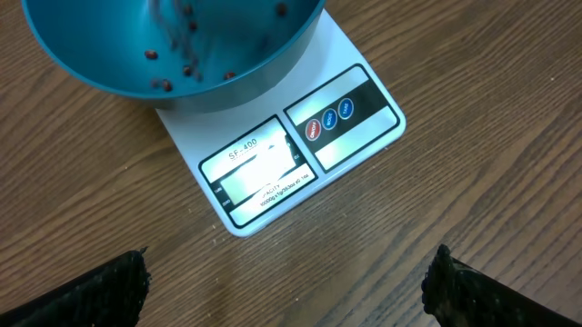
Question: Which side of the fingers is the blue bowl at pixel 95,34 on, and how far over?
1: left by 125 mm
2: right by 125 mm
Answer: 1

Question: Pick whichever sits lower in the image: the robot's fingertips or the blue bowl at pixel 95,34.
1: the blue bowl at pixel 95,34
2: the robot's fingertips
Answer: 2

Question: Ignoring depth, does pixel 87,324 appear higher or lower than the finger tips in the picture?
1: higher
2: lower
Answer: 2

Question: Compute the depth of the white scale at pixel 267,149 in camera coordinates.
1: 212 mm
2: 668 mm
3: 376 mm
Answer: 1

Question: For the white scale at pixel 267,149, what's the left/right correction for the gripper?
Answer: left by 17 mm

